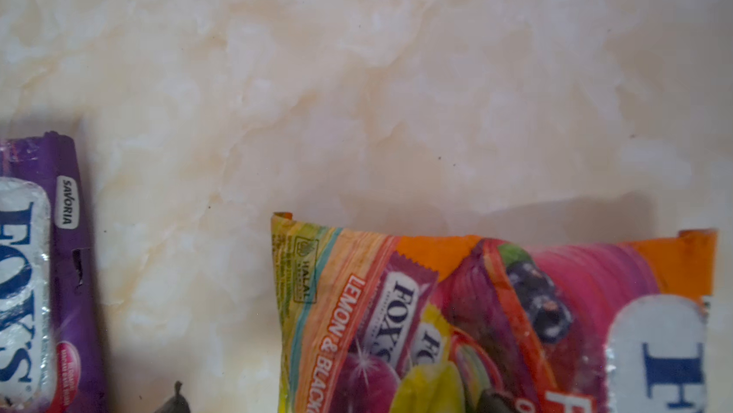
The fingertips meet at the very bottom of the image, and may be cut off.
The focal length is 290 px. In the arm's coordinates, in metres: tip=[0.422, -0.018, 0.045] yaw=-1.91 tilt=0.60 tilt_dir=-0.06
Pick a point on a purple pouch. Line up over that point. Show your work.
Purple pouch: at (15, 369)
Going straight down, the gripper lands at: (328, 408)
Offset right in the picture ≈ -0.142 m
Offset up in the picture ≈ 0.002 m
Picture right, in the arm's axes = (cos(yaw), sin(yaw)) = (cos(-1.91), sin(-1.91)) = (-0.333, -0.943)
Picture up, in the arm's axes = (-sin(yaw), cos(yaw)) = (0.943, -0.333)
Move = offset right × picture right + offset up × picture up = -0.142 × (-0.333, -0.943) + 0.002 × (0.943, -0.333) = (0.049, 0.133) m
Target = tip + move = (0.422, -0.018) + (0.049, 0.133) = (0.471, 0.115) m
Distance to move = √(0.049² + 0.133²) = 0.142 m
Lined up before moving (within 0.02 m)? 0.142 ≥ 0.02, so no
